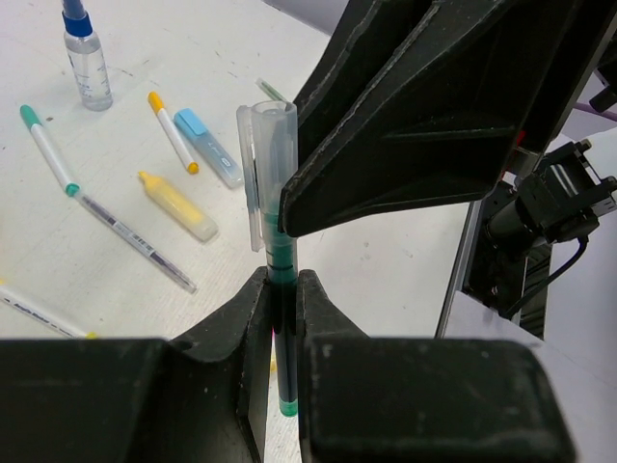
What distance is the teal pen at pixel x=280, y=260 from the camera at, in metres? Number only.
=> 0.117
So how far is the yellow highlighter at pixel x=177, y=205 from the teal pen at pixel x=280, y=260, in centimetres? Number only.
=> 29.7
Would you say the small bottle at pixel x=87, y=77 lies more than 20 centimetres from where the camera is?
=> yes
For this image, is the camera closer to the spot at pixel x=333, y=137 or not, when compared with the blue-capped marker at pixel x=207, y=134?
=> yes
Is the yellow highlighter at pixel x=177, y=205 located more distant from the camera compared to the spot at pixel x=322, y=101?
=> yes
